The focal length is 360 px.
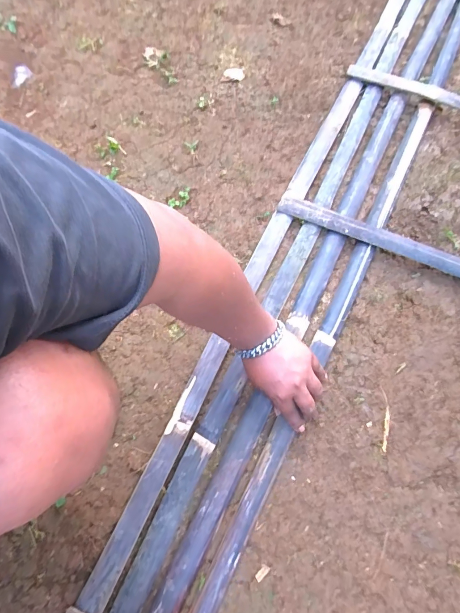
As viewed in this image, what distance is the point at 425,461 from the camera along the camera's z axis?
1.628 feet

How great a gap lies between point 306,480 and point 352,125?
62.1 cm

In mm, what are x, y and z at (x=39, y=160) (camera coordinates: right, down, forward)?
(-96, -73, 182)

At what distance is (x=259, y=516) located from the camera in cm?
47.5

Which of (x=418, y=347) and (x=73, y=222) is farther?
(x=418, y=347)

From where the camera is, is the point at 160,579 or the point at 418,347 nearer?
the point at 160,579

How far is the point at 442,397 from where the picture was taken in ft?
1.727

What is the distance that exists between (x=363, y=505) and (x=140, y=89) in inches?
33.19

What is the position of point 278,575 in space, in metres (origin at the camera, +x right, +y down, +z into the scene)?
(0.064, 0.356, 0.459)

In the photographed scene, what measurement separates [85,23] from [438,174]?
2.639 ft

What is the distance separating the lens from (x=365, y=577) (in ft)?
1.502

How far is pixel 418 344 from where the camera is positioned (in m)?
0.549

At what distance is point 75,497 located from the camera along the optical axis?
1.629ft

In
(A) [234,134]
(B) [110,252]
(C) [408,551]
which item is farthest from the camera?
(A) [234,134]

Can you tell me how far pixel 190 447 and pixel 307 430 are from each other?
17.3 cm

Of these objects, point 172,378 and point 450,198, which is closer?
point 172,378

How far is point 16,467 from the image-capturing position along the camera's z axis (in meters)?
0.169

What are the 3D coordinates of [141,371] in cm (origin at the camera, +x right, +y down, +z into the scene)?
(-13.8, 10.2, 55.0)

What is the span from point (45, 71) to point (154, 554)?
0.918 m

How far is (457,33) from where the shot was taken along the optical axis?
0.735 meters

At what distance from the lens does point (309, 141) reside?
68.1 cm

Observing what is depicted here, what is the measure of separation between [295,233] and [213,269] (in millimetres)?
351

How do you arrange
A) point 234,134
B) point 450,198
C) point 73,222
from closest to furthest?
point 73,222, point 450,198, point 234,134
